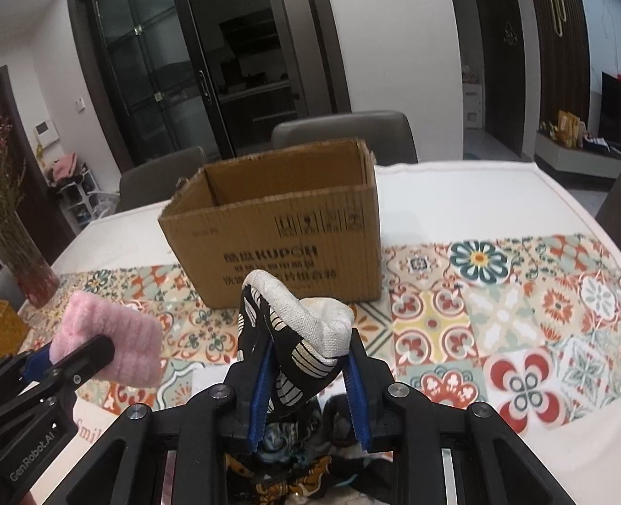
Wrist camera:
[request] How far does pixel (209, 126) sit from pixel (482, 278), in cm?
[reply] 166.0 centimeters.
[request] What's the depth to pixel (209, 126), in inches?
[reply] 59.6 inches.
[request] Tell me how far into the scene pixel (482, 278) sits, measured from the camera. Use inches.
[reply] 12.5 inches.
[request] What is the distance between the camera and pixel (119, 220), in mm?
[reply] 747 millimeters.
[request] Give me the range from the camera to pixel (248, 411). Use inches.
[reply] 2.7 inches.
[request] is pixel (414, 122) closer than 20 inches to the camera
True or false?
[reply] False.
